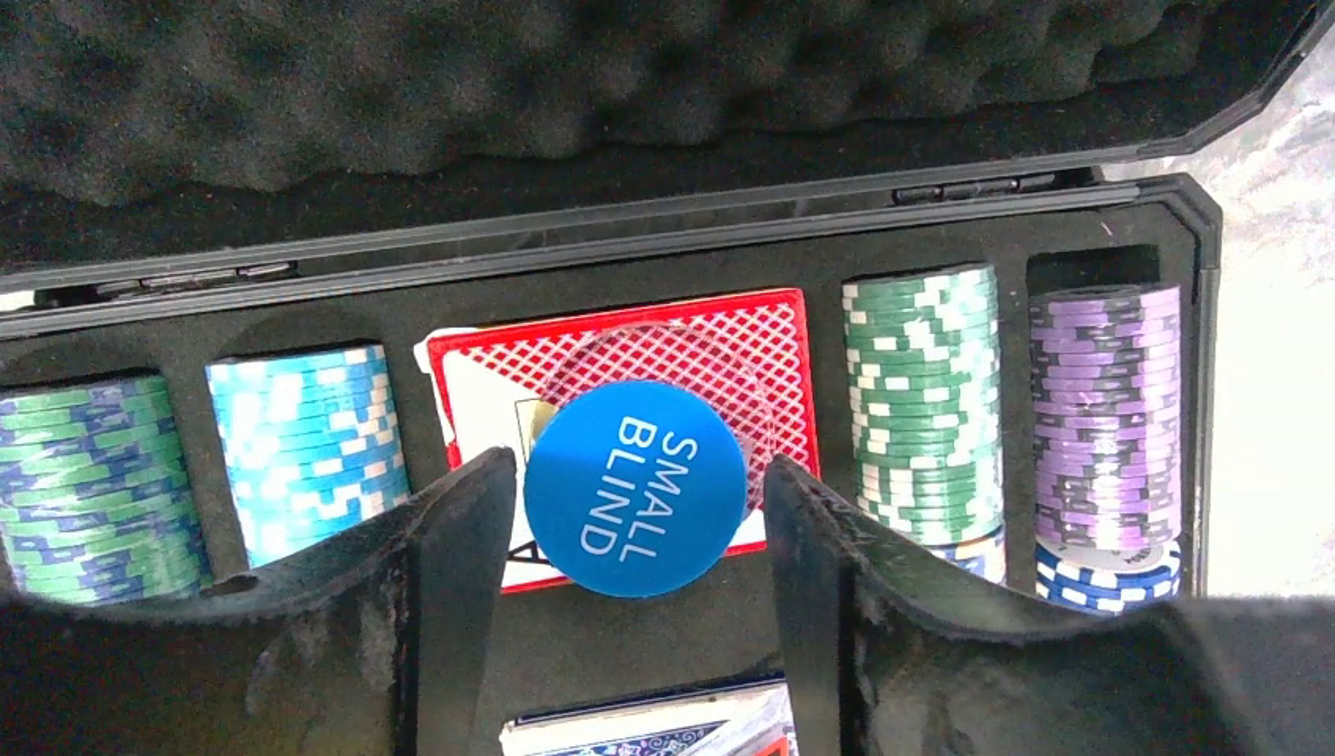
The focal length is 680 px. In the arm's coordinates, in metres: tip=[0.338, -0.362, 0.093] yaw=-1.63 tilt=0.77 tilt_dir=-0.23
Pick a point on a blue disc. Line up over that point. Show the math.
Blue disc: at (636, 465)
Going straight down, the gripper lands at: (637, 460)
Offset right in the picture: about -0.001 m
Offset up in the picture: about -0.001 m
Picture right, in the arm's axes = (cos(yaw), sin(yaw)) = (cos(-1.63), sin(-1.63)) = (-0.059, -0.998)
Picture up, in the arm's axes = (-sin(yaw), cos(yaw)) = (0.998, -0.059)
Move = offset right * picture right + offset up * picture up = -0.001 * (-0.059, -0.998) + (-0.001) * (0.998, -0.059) = (-0.001, 0.001) m
Goal = tip + move = (0.338, -0.362) + (-0.001, 0.001) = (0.337, -0.361) m
Distance to move = sqrt((-0.001)^2 + 0.001^2) = 0.001 m
Lined up to begin with (within 0.02 m)? 0.001 < 0.02, so yes
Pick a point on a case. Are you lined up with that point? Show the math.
Case: at (391, 172)
Going straight down, the gripper lands at: (637, 460)
Offset right in the picture: about -0.055 m
Offset up in the picture: about 0.064 m
Picture right, in the arm's axes = (cos(yaw), sin(yaw)) = (cos(-1.63), sin(-1.63)) = (-0.059, -0.998)
Picture up, in the arm's axes = (-sin(yaw), cos(yaw)) = (0.998, -0.059)
Move = offset right * picture right + offset up * picture up = -0.055 * (-0.059, -0.998) + 0.064 * (0.998, -0.059) = (0.067, 0.051) m
Goal = tip + move = (0.338, -0.362) + (0.067, 0.051) = (0.405, -0.311) m
Distance to move = sqrt(0.067^2 + 0.051^2) = 0.084 m
Lined up (within 0.02 m)? 0.084 >= 0.02, so no
